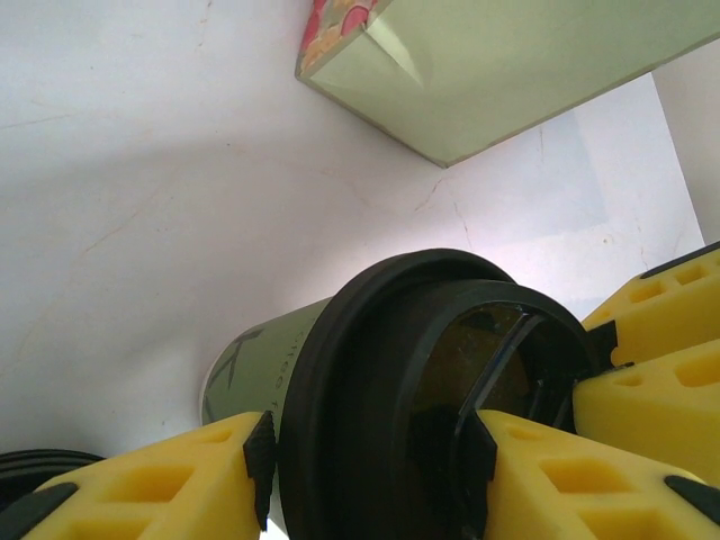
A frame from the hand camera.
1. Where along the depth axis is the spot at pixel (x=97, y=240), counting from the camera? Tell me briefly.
Looks like 15.9 centimetres.
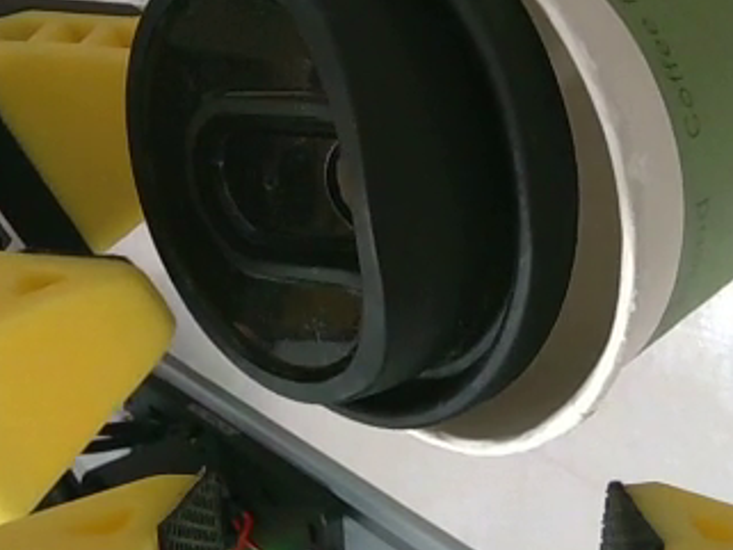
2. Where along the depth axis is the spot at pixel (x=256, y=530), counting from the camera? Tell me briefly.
Looks like 45.1 centimetres.
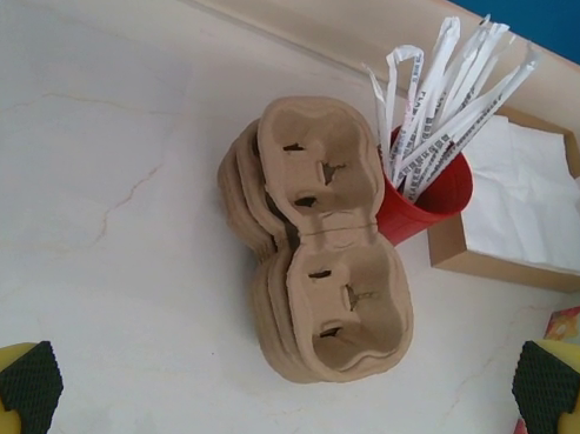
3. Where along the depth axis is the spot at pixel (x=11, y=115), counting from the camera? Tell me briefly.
Looks like 40.4 centimetres.
